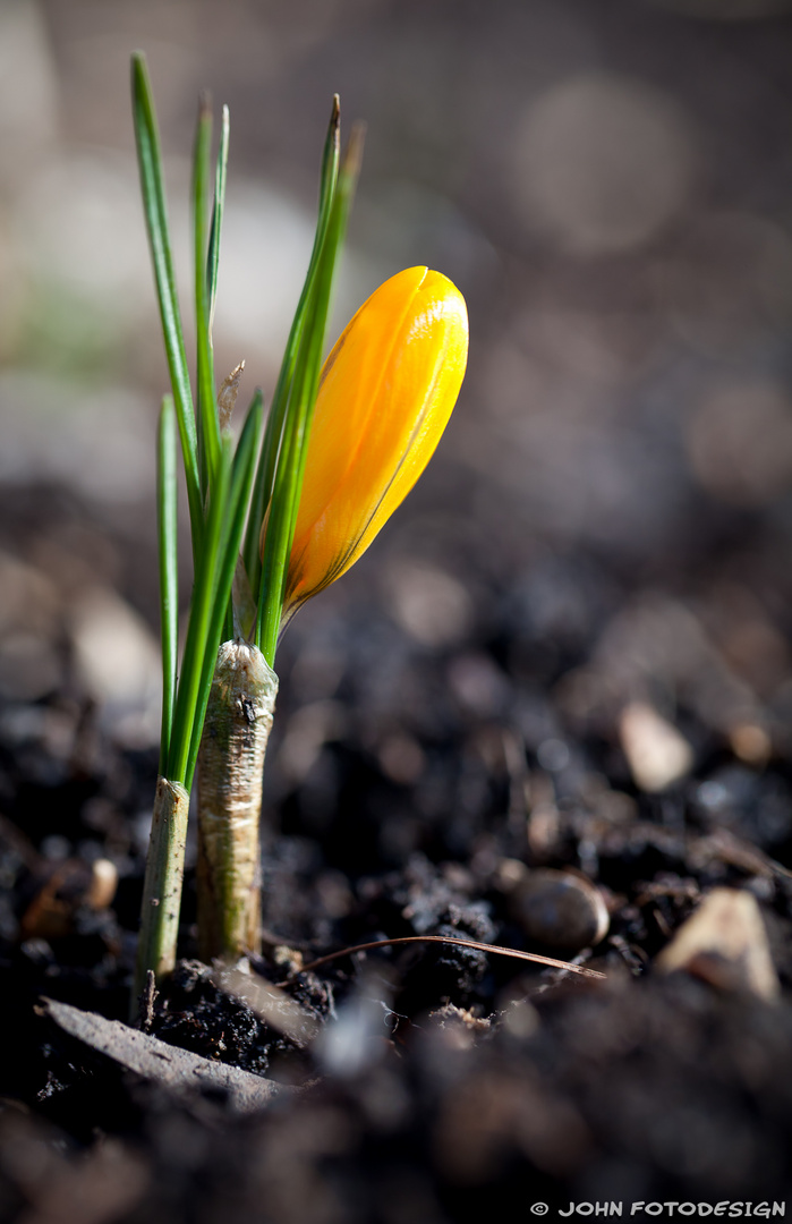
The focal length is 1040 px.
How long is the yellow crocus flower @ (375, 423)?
0.034 m
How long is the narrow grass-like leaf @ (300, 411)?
0.046 m
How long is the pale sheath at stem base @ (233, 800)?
0.031 m
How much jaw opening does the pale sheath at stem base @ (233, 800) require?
0.006 m
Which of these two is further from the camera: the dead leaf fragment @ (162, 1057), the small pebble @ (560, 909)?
the small pebble
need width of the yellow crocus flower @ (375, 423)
0.011 m
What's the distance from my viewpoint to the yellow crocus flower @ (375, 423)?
0.092 m
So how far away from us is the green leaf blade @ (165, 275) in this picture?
0.089 m
